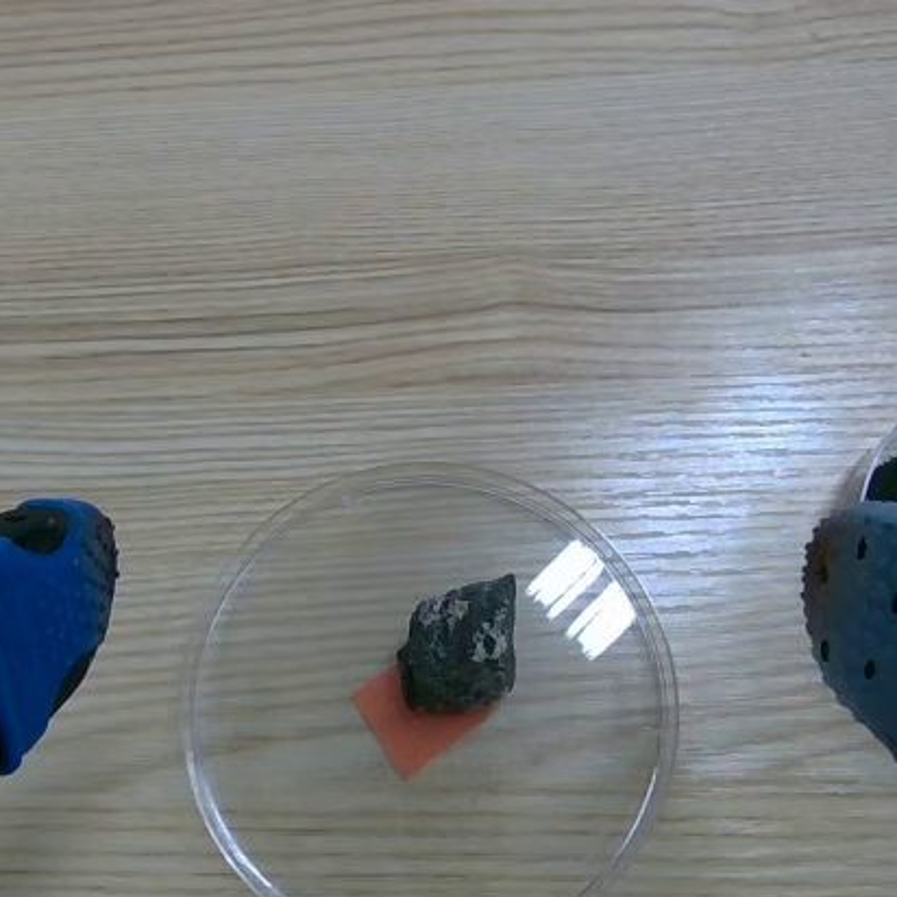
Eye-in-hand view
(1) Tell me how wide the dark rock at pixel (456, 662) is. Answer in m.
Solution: 0.019 m or so.
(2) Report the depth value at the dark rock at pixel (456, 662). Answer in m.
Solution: I'd say 0.148 m.
